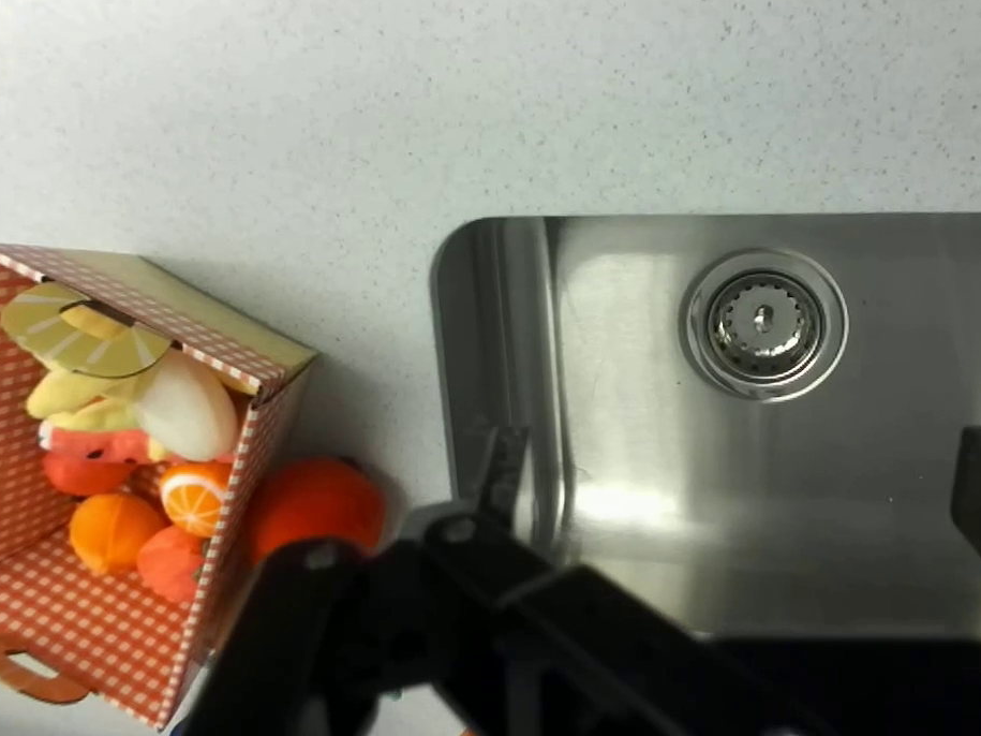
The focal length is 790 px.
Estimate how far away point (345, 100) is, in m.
0.444
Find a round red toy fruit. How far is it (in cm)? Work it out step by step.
Location: (320, 501)
Endpoints: (248, 514), (383, 499)
Span in the image = sqrt((383 - 248)^2 + (514 - 499)^2) = 136 px
True span ≈ 7.7 cm
Distance = focal length * true span / span in the image = 790 * 7.7 / 136 = 44.7 cm
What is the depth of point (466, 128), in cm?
43.3
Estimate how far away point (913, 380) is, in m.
0.570
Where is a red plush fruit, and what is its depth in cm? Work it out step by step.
Location: (172, 552)
Endpoints: (160, 594), (178, 527)
Span in the image = sqrt((178 - 160)^2 + (594 - 527)^2) = 69 px
True span ≈ 4.5 cm
Distance = focal length * true span / span in the image = 790 * 4.5 / 69 = 51.5 cm
